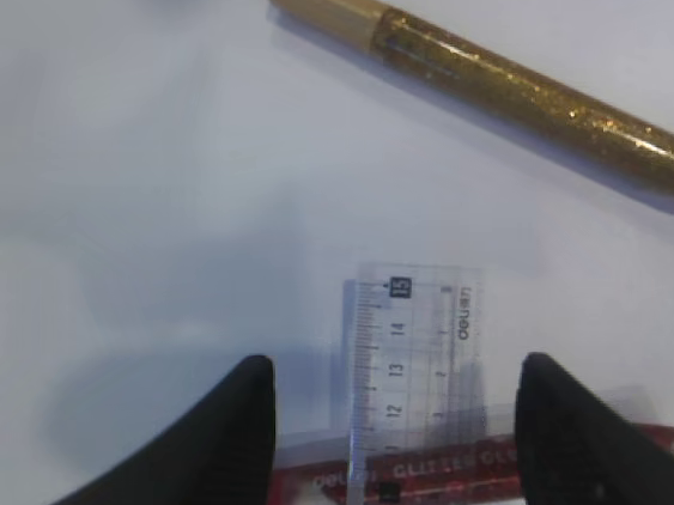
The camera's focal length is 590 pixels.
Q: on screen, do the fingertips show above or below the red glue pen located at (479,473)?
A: Above.
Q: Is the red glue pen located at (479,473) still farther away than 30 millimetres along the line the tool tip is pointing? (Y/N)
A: N.
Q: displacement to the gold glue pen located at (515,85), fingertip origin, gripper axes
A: 31 millimetres right, 56 millimetres up and 52 millimetres forward.
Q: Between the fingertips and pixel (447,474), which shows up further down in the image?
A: Pixel (447,474).
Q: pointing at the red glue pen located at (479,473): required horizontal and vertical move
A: 21 millimetres right and 34 millimetres down.
